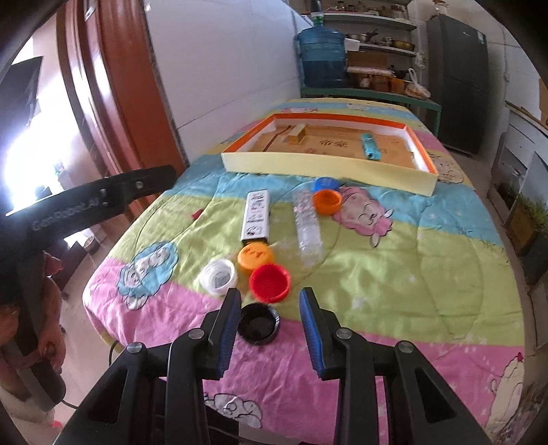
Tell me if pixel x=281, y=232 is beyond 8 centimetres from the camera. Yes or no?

yes

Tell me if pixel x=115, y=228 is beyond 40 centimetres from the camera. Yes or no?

yes

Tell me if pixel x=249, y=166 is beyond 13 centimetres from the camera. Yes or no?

yes

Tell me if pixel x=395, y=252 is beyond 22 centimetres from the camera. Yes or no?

no

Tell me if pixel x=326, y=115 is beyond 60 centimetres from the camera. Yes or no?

no

